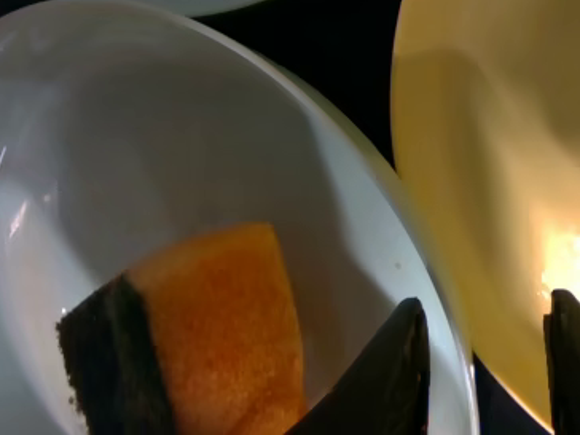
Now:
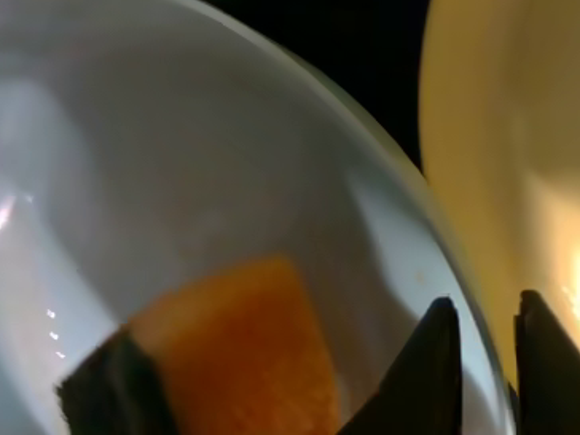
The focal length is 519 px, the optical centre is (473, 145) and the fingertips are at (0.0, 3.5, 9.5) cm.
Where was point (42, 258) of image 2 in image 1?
[50, 255]
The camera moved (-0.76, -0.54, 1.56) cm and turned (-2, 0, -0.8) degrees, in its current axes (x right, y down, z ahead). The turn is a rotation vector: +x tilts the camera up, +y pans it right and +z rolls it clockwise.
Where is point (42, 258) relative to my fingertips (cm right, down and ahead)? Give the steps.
Same point in image 1: (50, 255)
Lens distortion: small
With the camera's turn undone = (50, 255) rotated by (2, 0, 0.8) degrees = (51, 230)
Parallax in y = 230 - 258 = -28 px
Pixels from centre = 230 - 145 = 85 px
Depth = (focal length · move down - pixels from centre · move ahead) / parallax = (519 · (-0.54) - 85 · 1.56) / (-28) = (-280.26 - 132.6) / (-28) = -412.86 / (-28) = 14.7 cm
Right of the camera ≈ -12.4 cm
Down from the camera ≈ 3.3 cm
Offset = (right, down, depth) - fingertips = (-12.4, 3.3, 14.7) - (0.0, 3.5, 9.5) = (-12.4, -0.2, 5.2) cm
Between the fingers? no
